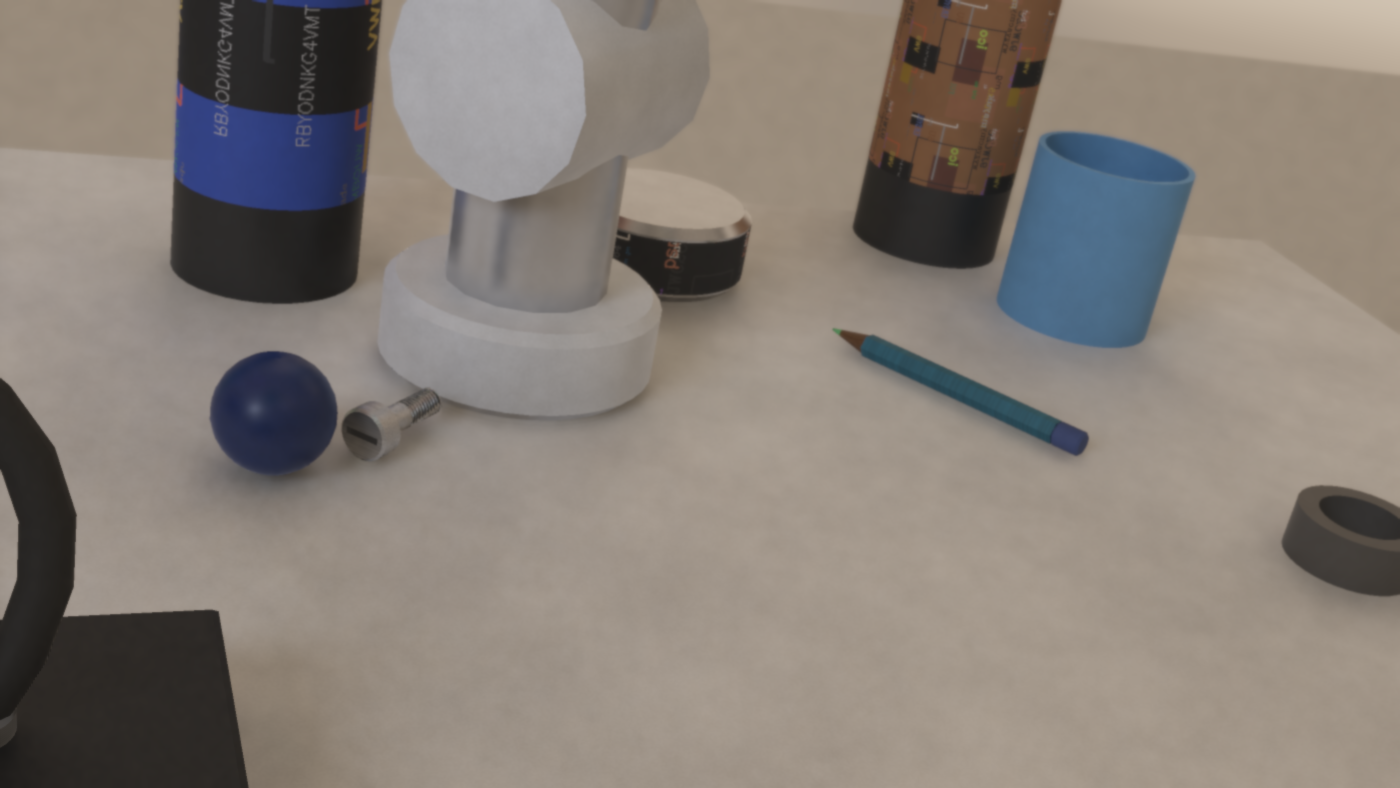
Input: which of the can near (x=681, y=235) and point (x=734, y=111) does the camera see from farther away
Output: point (x=734, y=111)
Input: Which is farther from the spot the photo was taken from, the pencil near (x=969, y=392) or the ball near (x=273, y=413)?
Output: pencil
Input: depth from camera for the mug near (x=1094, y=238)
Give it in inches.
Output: 29.7
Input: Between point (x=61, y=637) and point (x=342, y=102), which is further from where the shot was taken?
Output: point (x=342, y=102)
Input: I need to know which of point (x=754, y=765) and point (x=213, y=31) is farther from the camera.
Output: point (x=213, y=31)
